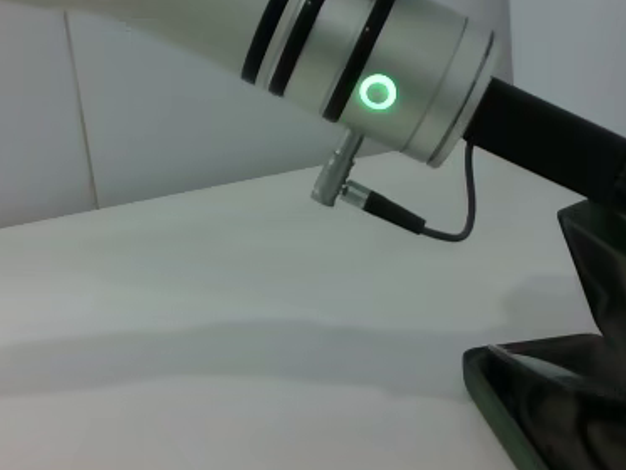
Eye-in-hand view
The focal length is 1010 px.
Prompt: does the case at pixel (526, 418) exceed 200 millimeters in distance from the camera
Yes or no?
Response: yes

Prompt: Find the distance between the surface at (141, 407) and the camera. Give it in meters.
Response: Close to 0.479 meters.

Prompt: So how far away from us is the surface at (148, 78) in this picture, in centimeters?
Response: The surface at (148, 78) sits about 77.0 centimeters away.

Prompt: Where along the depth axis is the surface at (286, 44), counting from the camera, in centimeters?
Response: 36.4 centimeters, roughly.

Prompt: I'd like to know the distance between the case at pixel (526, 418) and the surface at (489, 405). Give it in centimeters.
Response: They're about 1.9 centimeters apart.

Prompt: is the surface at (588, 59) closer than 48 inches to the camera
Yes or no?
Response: yes

